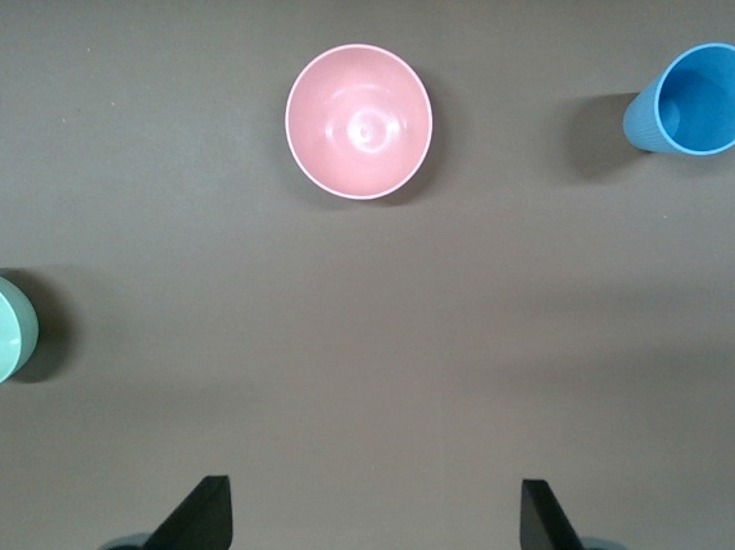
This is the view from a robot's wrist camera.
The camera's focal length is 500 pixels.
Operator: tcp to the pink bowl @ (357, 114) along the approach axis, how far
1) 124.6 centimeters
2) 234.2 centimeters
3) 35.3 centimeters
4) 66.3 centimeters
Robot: 3
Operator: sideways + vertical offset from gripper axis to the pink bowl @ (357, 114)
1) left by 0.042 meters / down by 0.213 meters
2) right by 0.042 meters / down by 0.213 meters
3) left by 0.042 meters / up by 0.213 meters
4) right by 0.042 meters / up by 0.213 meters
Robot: 3
